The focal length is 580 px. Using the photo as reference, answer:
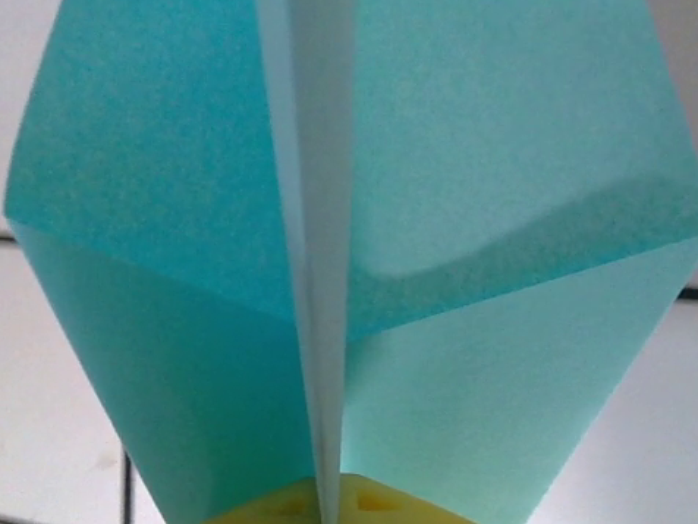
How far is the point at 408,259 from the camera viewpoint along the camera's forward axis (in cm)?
6.5

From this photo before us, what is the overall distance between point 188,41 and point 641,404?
0.450ft

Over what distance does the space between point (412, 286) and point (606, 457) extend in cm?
11.5

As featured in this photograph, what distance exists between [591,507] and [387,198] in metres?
0.127

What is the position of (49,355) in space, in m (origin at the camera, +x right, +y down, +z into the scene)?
(-0.099, 0.031, 0.184)

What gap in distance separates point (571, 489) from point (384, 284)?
11.9 centimetres

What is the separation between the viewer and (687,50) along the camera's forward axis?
0.143 meters

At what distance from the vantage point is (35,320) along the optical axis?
0.184 metres

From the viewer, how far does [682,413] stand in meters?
0.147

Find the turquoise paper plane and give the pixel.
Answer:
(346, 231)

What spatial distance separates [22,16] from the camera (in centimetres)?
17.9

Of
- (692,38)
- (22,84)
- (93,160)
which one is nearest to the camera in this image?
(93,160)

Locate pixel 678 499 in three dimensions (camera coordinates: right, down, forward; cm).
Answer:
(8.4, 6.1, 14.8)

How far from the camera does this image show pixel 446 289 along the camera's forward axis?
0.066 metres

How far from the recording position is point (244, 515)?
0.074 meters

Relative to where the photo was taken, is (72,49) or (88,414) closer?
(72,49)

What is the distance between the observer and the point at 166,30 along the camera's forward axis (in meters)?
0.070

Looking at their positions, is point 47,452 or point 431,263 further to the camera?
point 47,452
